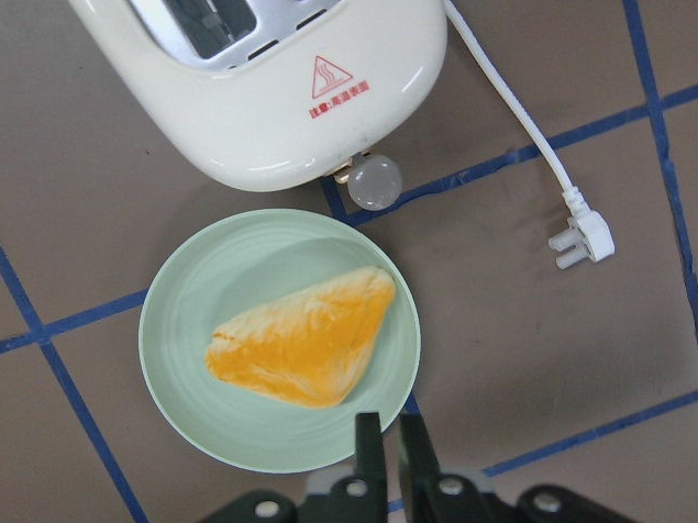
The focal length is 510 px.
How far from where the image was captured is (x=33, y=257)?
0.36 m

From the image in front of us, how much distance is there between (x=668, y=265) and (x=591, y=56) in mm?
168

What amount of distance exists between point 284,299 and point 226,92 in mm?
183

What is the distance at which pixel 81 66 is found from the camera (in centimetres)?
33.8

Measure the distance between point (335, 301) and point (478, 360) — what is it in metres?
0.14

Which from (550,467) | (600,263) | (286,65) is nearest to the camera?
(286,65)

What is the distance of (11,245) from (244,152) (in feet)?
0.83

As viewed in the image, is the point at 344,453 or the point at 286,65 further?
the point at 344,453

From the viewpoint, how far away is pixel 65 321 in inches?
14.79

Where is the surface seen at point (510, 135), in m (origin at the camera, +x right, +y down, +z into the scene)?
(0.114, -0.089, 0.358)

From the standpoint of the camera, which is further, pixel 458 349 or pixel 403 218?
pixel 458 349

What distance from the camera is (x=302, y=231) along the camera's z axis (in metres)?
0.36

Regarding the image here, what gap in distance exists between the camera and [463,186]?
36.5 centimetres

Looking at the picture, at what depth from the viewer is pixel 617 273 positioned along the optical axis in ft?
1.26

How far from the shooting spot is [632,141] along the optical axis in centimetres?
36.2

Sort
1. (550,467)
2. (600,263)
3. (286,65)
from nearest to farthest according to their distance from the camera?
1. (286,65)
2. (600,263)
3. (550,467)

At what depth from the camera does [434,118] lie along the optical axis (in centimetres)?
35.3

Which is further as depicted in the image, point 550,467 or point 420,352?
point 550,467

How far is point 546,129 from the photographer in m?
0.36

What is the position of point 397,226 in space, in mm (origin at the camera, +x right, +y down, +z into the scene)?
(35, -25, 370)

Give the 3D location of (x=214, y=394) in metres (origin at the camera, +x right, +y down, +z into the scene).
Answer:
(-0.102, 0.101, 0.387)

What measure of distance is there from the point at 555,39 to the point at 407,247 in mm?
176
